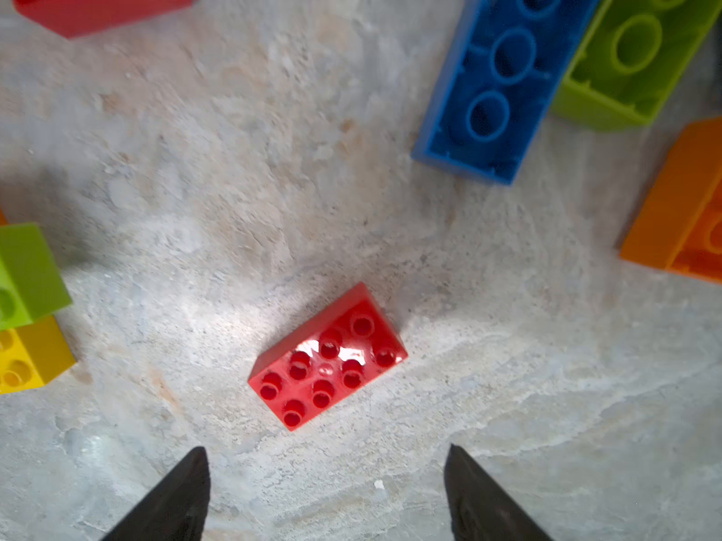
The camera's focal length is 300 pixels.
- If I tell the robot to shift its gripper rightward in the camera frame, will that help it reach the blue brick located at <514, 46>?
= yes
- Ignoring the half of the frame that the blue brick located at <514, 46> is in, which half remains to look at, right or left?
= left
